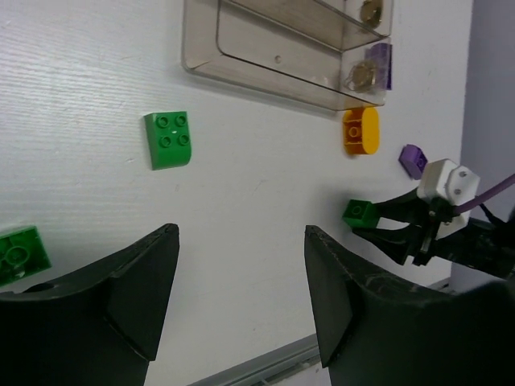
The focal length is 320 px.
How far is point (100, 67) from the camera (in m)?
0.246
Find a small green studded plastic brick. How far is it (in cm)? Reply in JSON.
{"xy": [166, 128], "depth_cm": 26.3}
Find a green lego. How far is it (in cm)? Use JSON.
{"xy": [360, 215], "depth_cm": 42.6}
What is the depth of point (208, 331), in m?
0.329
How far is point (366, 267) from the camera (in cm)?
9.2
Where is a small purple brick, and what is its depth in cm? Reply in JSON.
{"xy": [412, 158], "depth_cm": 51.2}
